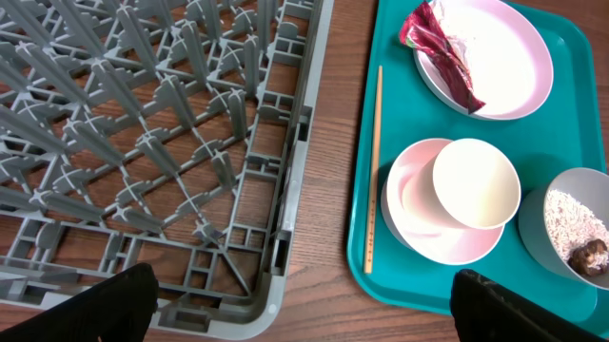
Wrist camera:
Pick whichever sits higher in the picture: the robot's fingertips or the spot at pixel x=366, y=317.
The robot's fingertips
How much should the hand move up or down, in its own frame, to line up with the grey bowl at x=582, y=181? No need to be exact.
Down: 84 mm
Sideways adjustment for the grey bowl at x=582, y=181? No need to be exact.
Right: 302 mm
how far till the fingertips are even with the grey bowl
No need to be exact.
About 224 mm
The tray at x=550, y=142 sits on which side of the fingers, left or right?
Right
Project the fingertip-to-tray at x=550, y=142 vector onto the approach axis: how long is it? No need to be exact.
About 290 mm
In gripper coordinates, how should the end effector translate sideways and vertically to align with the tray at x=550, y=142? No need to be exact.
Right: 306 mm, then down: 62 mm
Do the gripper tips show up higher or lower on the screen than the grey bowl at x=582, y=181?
Lower
